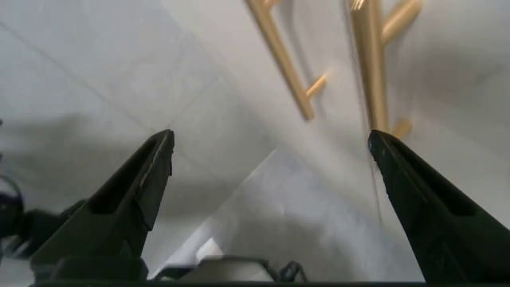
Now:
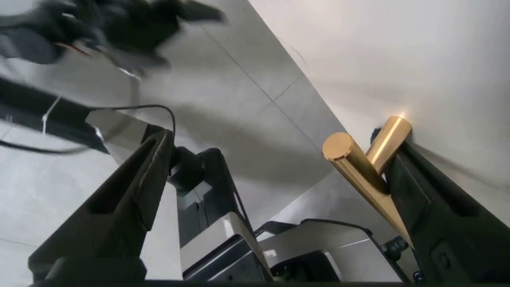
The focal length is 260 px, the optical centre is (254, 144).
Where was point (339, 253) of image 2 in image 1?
out of view
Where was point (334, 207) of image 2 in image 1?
[235, 232]
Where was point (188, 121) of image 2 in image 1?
[48, 171]
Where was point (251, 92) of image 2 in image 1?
[129, 130]
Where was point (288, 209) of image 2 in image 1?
[191, 241]
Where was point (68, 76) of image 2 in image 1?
out of view
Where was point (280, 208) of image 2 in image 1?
[182, 242]
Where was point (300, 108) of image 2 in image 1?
[189, 142]
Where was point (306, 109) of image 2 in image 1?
[195, 142]
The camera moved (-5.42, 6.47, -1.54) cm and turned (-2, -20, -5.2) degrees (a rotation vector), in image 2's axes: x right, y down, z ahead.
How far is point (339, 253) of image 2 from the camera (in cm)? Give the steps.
Same point in image 1: out of view, so can't triangulate
Depth ≈ 59.8 cm
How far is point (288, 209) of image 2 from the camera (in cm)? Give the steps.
Same point in image 1: (191, 241)
Lens distortion: small
With the camera's turn undone = (191, 241) rotated by (2, 20, 5.2) degrees = (275, 226)
Shift in y = 226 - 209 = 17 px
Pixels from centre = 226 - 144 = 82 px
Depth = (focal length × move down - pixels from centre × move ahead) / shift = (260 × 6.47 - 82 × (-1.54)) / 17 = (1682.2 - (-126.28)) / 17 = 1808.48 / 17 = 106.4 cm
